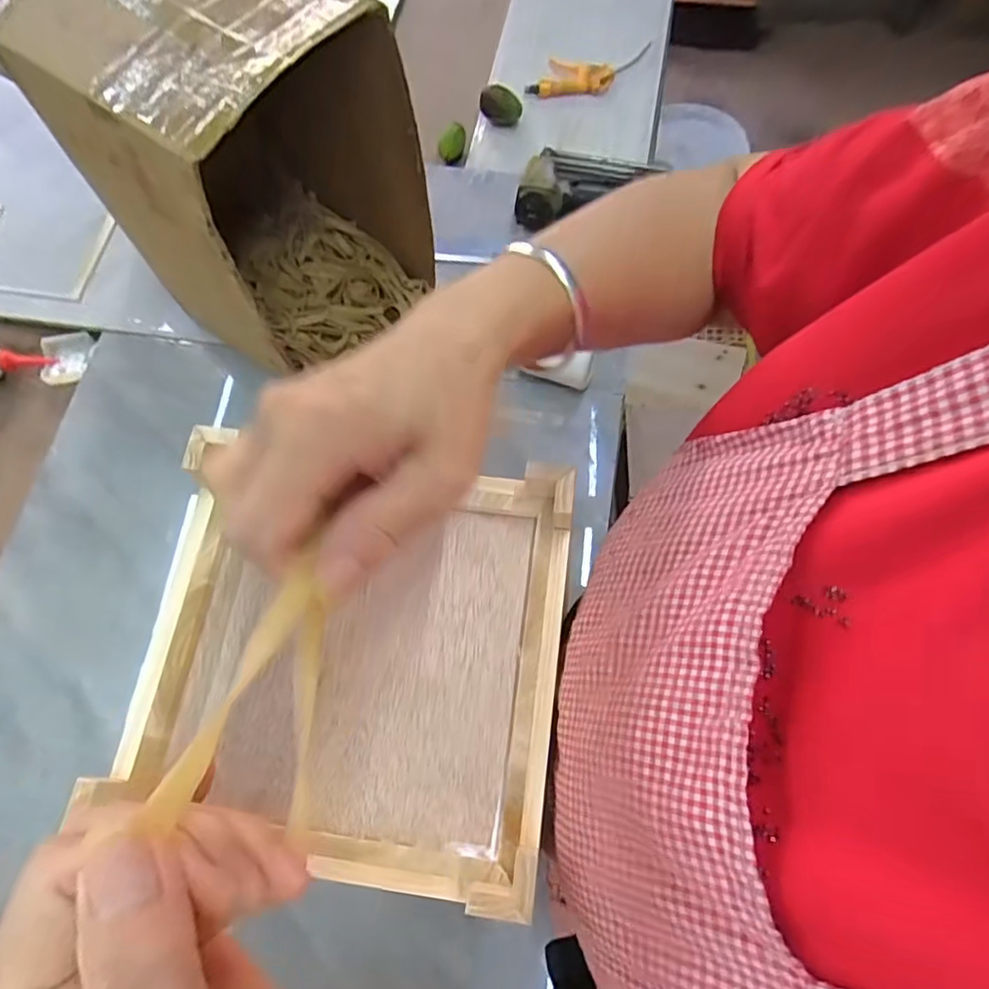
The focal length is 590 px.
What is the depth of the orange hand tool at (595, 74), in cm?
104.6
